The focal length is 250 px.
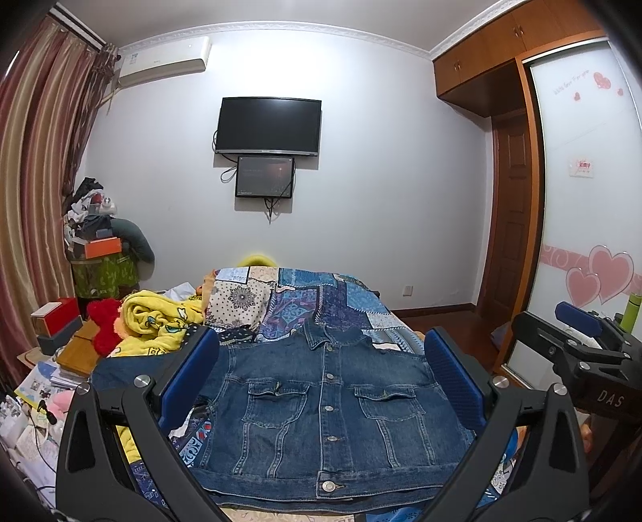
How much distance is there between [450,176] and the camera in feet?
6.208

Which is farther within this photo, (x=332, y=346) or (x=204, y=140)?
(x=204, y=140)

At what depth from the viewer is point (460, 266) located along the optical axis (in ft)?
6.927

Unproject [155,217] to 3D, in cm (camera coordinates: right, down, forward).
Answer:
(-123.0, -30.5, 151.0)

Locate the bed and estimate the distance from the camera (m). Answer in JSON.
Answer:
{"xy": [305, 297], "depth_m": 0.899}

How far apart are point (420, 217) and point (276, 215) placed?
45.54 inches

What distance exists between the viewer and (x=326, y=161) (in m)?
1.674

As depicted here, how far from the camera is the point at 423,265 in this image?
2.019 m

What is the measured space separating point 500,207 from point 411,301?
1.250 meters

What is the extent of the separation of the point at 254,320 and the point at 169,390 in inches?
31.10

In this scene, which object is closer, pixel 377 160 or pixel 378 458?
pixel 378 458

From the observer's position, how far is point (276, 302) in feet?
2.926

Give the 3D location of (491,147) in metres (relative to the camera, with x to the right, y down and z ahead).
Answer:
(1.692, -1.105, 1.841)

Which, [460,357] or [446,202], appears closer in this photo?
[460,357]

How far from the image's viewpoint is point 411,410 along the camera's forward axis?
1.229ft

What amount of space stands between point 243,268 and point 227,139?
1.003 metres

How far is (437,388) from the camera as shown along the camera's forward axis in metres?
0.450

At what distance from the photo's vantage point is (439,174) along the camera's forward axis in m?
1.865

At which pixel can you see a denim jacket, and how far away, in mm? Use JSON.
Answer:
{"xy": [329, 406], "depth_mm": 402}
